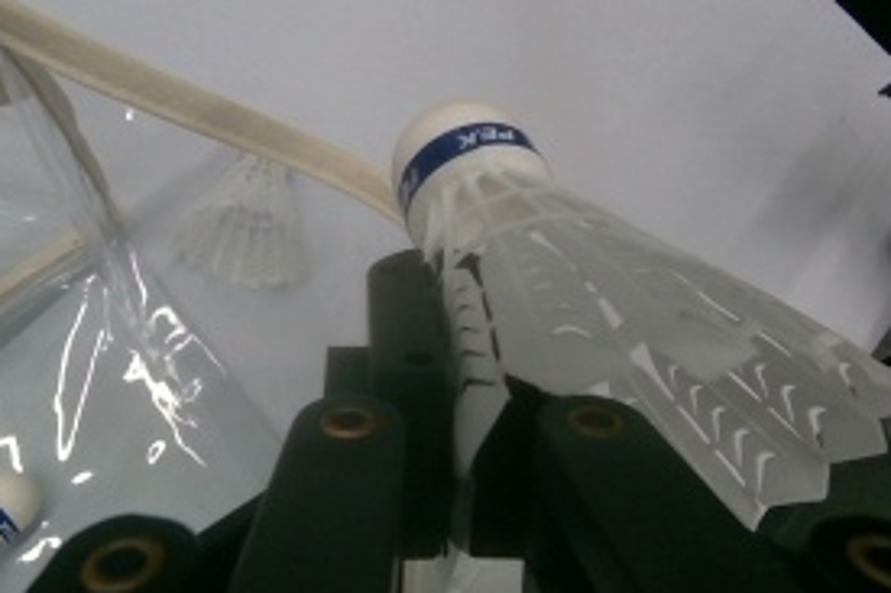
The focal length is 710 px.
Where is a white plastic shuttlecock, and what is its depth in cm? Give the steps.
Pixel: (241, 228)
Edges: (179, 221), (296, 221)
Apparent size = 296 - 179 = 117 px
Physical size ≈ 6.0 cm
Depth = focal length · physical size / apparent size = 710 · 6.0 / 117 = 36.4 cm
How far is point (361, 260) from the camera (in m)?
0.377
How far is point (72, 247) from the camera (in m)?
0.341
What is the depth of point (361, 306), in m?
0.369
